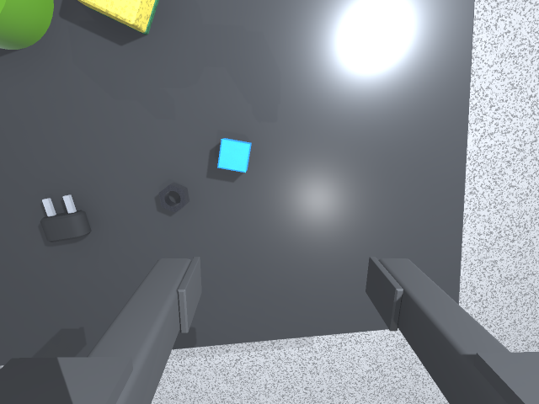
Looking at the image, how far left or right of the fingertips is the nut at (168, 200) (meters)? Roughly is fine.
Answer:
left 0.10 meters
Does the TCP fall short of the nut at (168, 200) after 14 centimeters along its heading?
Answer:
yes
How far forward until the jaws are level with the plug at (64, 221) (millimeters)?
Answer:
approx. 189 millimeters
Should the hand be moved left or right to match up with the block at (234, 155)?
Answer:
left
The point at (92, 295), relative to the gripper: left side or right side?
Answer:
left
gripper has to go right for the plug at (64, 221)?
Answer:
no
